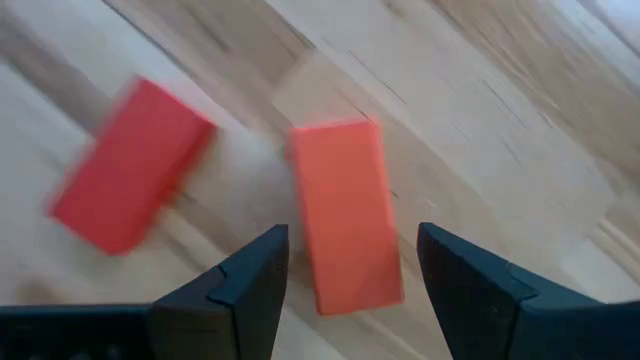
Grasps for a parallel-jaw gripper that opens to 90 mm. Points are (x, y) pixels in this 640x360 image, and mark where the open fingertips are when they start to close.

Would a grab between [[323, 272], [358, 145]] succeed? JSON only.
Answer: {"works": false, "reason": "too_narrow"}

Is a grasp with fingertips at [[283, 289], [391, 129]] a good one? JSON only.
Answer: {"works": true}

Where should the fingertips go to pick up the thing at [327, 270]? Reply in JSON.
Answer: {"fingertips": [[275, 220], [405, 198]]}

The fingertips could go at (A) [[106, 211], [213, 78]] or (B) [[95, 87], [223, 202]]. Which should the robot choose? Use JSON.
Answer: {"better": "B", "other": "finger_hits_object"}

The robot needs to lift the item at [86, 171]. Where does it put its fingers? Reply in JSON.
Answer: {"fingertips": [[88, 129], [197, 206]]}

